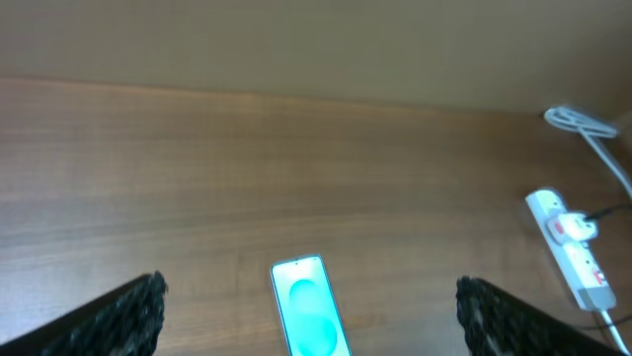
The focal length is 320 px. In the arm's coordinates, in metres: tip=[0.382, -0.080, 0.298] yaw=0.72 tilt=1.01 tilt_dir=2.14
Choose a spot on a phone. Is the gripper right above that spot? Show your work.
Phone: pixel (308, 310)
Where the gripper would land: (245, 347)
Gap right in the image ≈ 0.069 m
Gap up in the image ≈ 0.043 m
Image right, in the arm's axes = (cos(yaw), sin(yaw)) = (cos(0.72), sin(0.72)) = (0.752, 0.659)
Image up, in the arm's axes = (-sin(yaw), cos(yaw)) = (-0.659, 0.752)
Move = gap right * image right + gap up * image up = 0.069 * (0.752, 0.659) + 0.043 * (-0.659, 0.752) = (0.024, 0.078) m
New position = tip + move = (0.382, -0.080) + (0.024, 0.078) = (0.406, -0.002) m
Distance to move = sqrt(0.024^2 + 0.078^2) = 0.082 m
Lined up (within 0.02 m)? 0.082 >= 0.02, so no
